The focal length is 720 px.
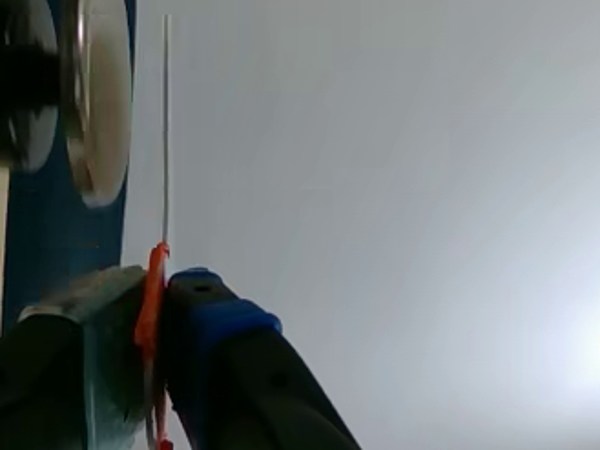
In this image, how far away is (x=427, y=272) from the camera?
1539 mm

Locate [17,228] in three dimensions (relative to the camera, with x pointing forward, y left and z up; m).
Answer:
(0.559, 0.229, -0.002)

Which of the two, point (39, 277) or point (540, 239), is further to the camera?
point (540, 239)

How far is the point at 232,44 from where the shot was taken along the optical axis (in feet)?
3.667

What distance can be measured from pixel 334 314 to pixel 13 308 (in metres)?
1.167

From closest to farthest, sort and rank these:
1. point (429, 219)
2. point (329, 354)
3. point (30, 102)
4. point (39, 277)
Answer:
point (30, 102) < point (39, 277) < point (429, 219) < point (329, 354)

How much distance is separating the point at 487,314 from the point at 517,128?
1.807 ft

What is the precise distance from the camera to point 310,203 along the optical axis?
138.1cm

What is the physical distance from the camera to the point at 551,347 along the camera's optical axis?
5.765ft

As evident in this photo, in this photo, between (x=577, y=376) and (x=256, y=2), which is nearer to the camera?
(x=256, y=2)

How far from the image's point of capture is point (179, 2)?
1063mm

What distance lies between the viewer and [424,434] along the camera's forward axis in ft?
7.086

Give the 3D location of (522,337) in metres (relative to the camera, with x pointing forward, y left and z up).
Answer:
(1.731, -0.522, -0.269)

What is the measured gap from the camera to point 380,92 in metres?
1.190

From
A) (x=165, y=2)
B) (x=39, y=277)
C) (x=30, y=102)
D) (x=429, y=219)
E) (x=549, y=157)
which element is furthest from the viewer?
(x=429, y=219)

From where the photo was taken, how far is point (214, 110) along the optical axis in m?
1.211

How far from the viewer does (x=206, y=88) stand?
1.178m

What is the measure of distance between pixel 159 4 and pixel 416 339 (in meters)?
1.036

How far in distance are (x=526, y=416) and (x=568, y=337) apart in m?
0.425

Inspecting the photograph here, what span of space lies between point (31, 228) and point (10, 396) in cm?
52.1

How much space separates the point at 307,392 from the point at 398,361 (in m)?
1.787

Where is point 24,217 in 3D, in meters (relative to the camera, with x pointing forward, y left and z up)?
(0.563, 0.224, 0.006)

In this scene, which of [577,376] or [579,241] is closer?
[579,241]
